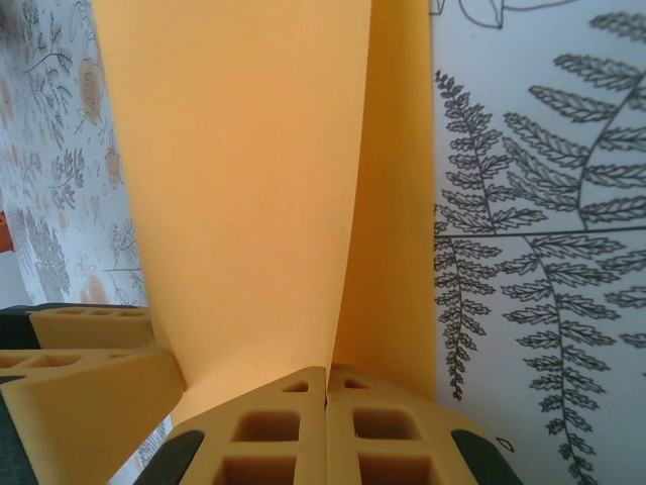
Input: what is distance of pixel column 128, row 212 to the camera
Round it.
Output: 7 inches
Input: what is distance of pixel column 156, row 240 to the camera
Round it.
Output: 5 inches
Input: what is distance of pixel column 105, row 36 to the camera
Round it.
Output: 5 inches
